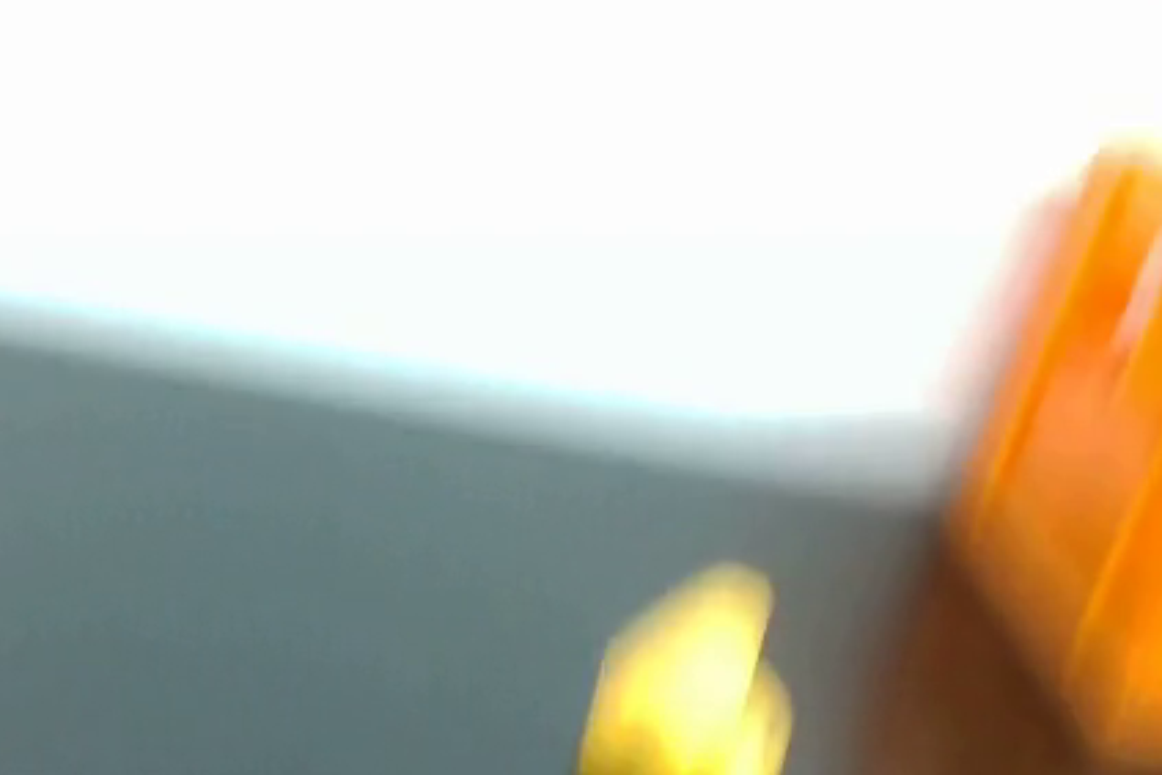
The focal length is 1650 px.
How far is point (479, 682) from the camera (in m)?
0.45
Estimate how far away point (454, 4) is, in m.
0.55
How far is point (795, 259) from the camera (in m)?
0.59
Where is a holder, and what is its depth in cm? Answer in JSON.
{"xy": [1141, 490], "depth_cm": 48.3}
